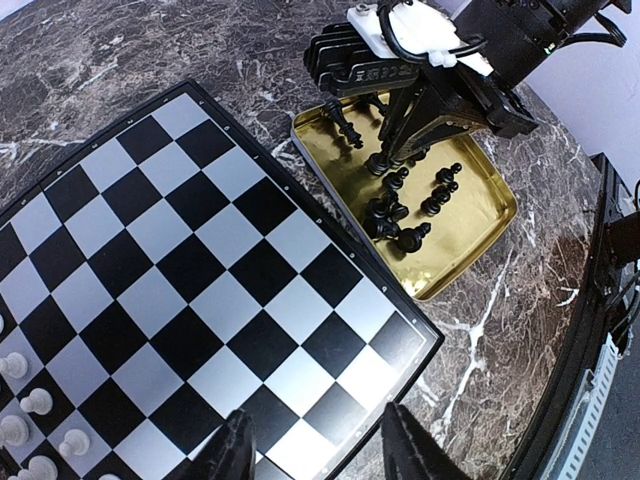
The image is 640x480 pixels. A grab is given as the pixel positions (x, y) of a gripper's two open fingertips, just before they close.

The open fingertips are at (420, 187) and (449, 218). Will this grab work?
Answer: Yes

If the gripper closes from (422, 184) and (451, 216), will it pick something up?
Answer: Yes

